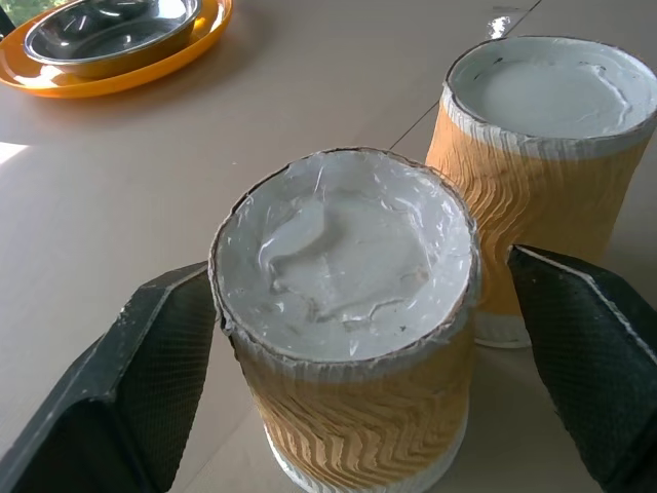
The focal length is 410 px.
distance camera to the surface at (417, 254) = 8 cm
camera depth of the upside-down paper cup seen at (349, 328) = 8 cm
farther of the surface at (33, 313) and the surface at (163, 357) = the surface at (33, 313)
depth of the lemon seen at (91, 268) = not visible
